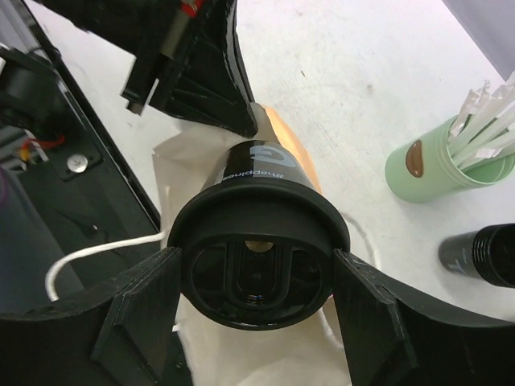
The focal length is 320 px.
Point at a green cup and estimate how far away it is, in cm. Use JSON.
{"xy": [421, 170], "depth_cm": 46.8}
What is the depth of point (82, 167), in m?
0.50
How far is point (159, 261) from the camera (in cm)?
11.1
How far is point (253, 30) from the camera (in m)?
0.58
